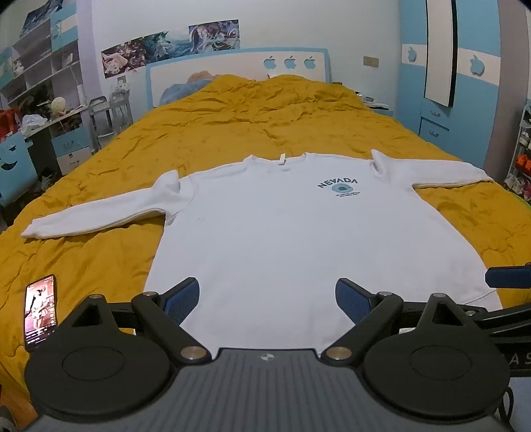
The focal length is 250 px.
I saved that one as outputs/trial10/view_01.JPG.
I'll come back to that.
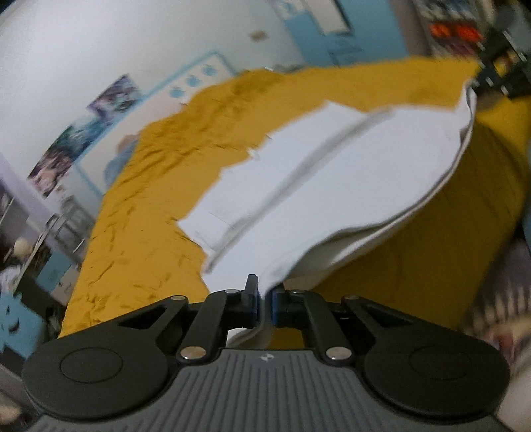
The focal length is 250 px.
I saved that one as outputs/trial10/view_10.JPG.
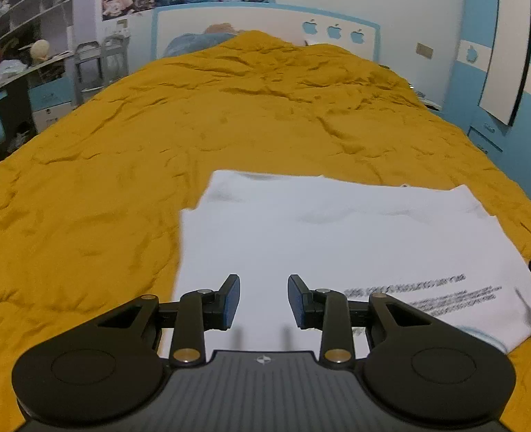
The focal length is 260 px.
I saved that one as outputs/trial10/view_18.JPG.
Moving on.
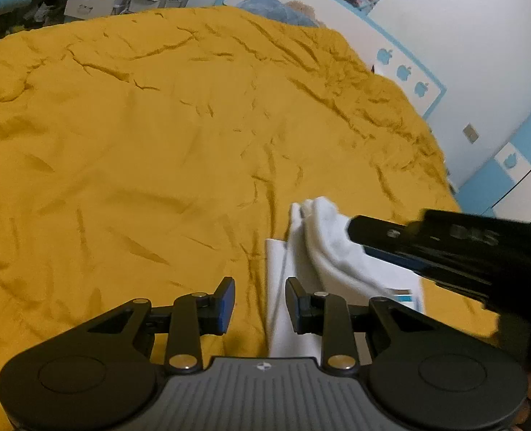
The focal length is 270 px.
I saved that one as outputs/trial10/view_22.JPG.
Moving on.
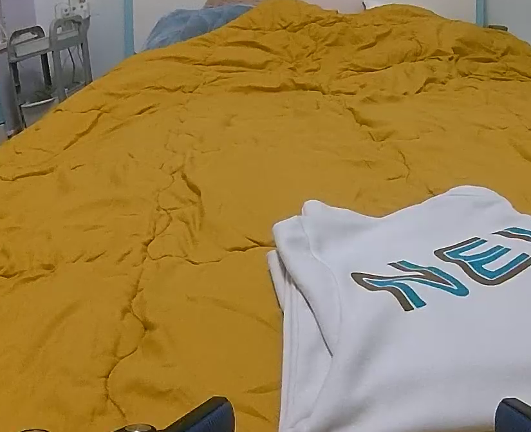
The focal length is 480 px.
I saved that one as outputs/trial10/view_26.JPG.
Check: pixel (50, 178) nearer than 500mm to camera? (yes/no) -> No.
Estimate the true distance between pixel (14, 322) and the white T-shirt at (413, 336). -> They're about 350mm apart.
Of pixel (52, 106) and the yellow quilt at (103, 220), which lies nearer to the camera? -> I'd say the yellow quilt at (103, 220).
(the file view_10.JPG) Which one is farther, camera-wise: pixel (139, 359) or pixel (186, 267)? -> Pixel (186, 267), by depth.
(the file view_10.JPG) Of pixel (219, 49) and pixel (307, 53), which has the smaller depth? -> I'd say pixel (219, 49).
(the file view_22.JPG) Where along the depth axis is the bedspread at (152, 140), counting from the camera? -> About 282mm from the camera.
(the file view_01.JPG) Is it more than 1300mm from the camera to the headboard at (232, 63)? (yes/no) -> Yes.
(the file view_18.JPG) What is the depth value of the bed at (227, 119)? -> 583mm.
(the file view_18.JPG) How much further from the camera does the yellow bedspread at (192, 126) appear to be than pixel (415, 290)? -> The yellow bedspread at (192, 126) is 294mm farther back.
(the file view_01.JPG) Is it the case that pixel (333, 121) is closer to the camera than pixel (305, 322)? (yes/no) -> No.
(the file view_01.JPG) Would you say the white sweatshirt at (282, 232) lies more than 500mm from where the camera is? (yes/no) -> No.
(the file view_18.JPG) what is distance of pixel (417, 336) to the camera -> Looks like 60mm.
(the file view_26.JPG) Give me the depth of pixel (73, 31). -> Around 1876mm.
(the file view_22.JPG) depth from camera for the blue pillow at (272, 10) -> Somewhere near 981mm.
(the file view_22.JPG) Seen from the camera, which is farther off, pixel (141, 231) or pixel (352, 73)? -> I think pixel (352, 73).
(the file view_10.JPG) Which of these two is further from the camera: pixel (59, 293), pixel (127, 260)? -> It's pixel (59, 293).
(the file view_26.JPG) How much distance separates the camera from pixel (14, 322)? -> 395mm.
